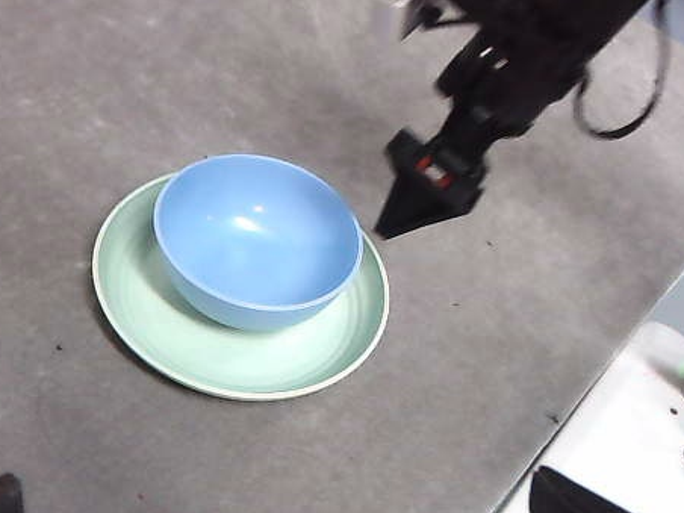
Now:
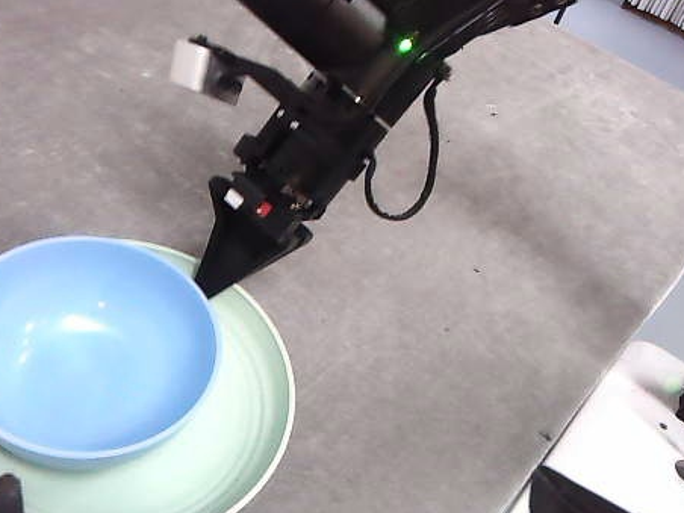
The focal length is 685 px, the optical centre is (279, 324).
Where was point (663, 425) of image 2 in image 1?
[674, 411]
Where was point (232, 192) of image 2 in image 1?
moved
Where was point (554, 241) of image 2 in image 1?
[570, 215]
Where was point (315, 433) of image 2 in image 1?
[317, 408]
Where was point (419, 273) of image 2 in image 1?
[430, 244]
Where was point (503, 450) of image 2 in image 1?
[509, 431]
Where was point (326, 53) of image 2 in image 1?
moved
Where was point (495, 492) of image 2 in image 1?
[499, 474]
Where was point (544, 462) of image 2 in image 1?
[550, 445]
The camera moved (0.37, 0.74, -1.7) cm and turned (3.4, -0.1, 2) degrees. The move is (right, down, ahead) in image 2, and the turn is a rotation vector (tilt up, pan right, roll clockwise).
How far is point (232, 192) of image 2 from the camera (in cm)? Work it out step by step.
In image 1: it moved, so can't triangulate
Depth ≈ 42.4 cm
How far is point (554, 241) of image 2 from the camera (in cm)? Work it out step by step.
In image 1: (570, 215)
Lens distortion: small
Without the rotation = (570, 215) rotated by (-3.4, 0.1, -2) degrees = (566, 246)
Shift in x = 566 − 554 = 12 px
Pixels from centre = 566 − 279 = 287 px
Depth = (focal length × move right − pixels from centre × move ahead) / shift = (685 × 0.37 − 287 × (-1.7)) / 12 = (253.45 − (-487.9)) / 12 = 741.35 / 12 = 61.8 cm
